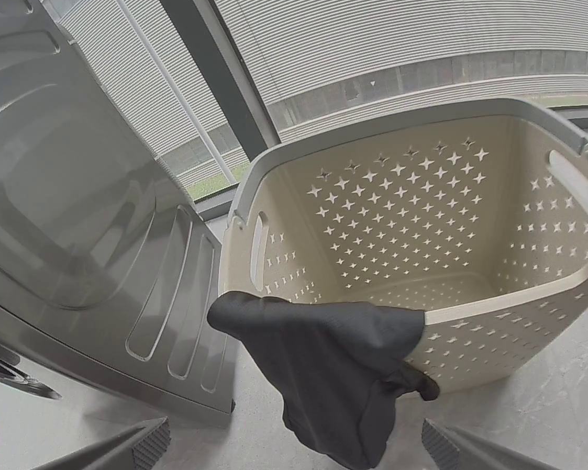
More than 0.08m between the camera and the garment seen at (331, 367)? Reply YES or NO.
YES
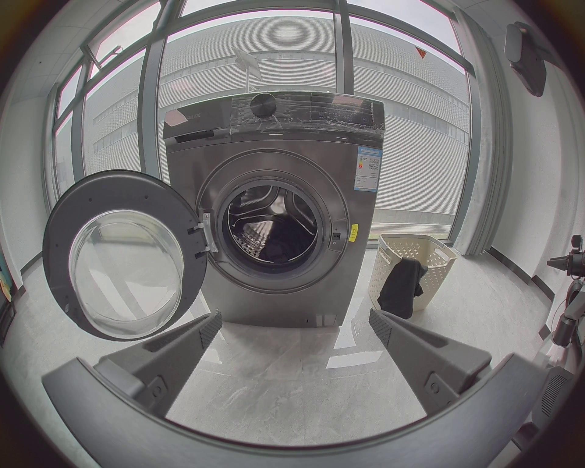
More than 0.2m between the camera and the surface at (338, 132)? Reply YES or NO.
YES
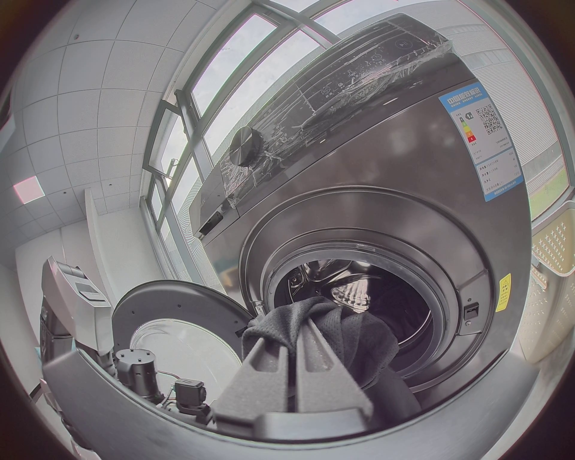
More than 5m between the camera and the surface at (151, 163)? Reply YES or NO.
NO
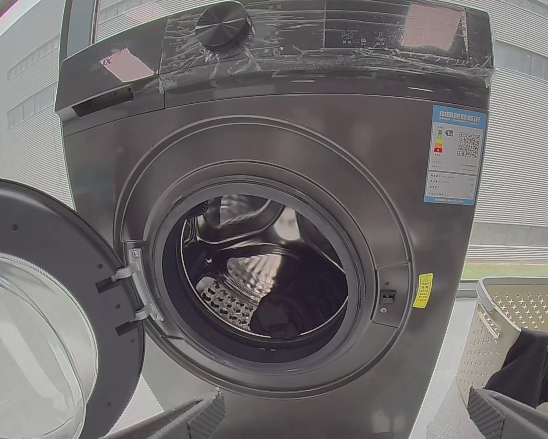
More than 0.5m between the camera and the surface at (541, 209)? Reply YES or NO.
YES
